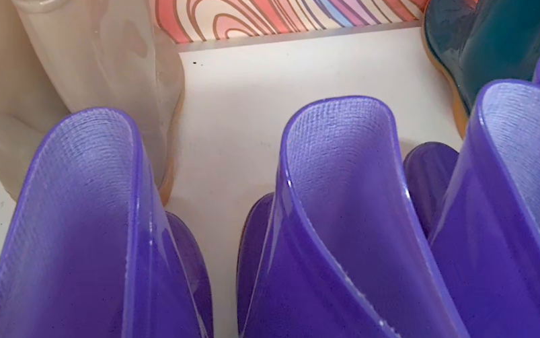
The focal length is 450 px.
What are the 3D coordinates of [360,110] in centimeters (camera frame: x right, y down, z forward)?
(3.7, -2.3, 18.0)

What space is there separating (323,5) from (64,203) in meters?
0.523

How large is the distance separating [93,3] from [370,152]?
18.3 cm

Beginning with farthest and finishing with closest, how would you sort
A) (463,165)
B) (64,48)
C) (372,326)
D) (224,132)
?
(224,132) → (64,48) → (463,165) → (372,326)

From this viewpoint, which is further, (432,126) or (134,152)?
(432,126)

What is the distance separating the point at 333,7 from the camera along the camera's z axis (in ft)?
2.025

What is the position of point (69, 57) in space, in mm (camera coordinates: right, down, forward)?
(-115, -61, 254)

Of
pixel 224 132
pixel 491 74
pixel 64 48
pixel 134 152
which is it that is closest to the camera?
pixel 134 152

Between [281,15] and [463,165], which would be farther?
[281,15]

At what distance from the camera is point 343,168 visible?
18.1 centimetres

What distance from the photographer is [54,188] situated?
0.161 metres

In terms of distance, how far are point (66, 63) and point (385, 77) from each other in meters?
0.409

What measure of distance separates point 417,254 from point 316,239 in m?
0.033

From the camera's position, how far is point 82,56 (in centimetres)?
26.1

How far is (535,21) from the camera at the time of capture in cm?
37.8

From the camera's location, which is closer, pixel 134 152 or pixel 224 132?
pixel 134 152

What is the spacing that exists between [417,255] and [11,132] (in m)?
0.320

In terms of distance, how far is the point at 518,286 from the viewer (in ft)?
0.520

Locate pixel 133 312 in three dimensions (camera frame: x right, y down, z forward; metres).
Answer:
(-0.038, 0.037, 0.130)

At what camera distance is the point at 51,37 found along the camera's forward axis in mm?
238

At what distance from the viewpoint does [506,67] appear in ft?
1.396

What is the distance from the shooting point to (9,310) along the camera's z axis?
137 millimetres

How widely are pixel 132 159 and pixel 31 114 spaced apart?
0.235m
